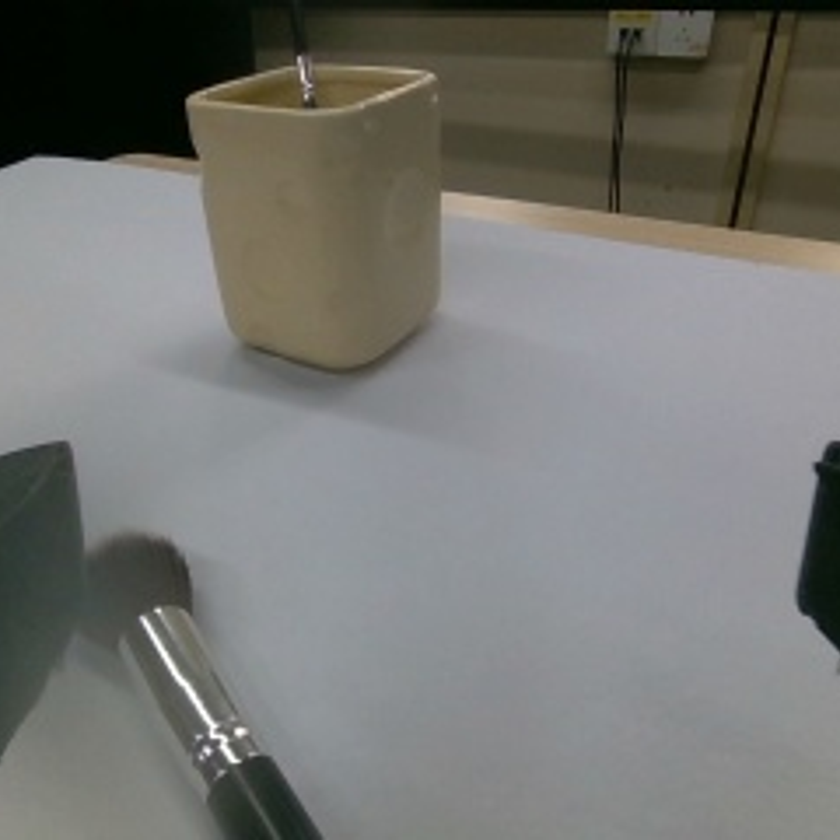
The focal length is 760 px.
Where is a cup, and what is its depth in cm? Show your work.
Pixel: (320, 176)
Endpoints: (313, 111), (336, 369)
Apparent span = √((336 − 313)² + (369 − 111)²) = 259 px
Actual span ≈ 10.2 cm
Distance from the camera = focal length × actual span ÷ apparent span = 760 × 10.2 ÷ 259 = 29.9 cm
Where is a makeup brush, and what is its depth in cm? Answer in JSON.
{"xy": [141, 589], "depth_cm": 20.3}
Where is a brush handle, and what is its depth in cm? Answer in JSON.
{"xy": [246, 796], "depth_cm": 15.6}
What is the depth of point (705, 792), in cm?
16.7
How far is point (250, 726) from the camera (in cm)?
18.8
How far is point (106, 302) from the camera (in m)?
0.404
